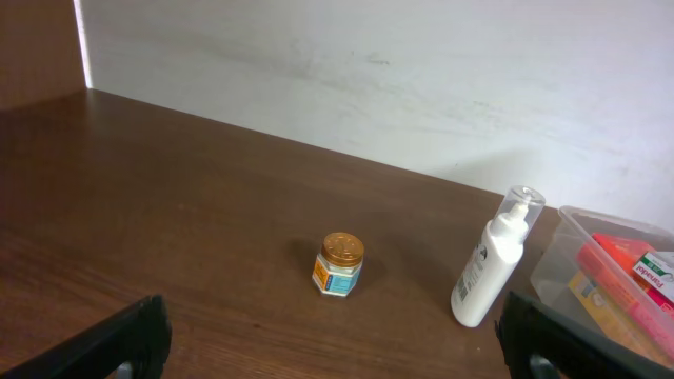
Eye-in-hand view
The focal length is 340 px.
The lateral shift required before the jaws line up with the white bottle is 13.5 centimetres right.
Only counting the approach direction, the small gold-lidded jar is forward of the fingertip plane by 17.9 centimetres.
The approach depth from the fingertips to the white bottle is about 16.7 centimetres.
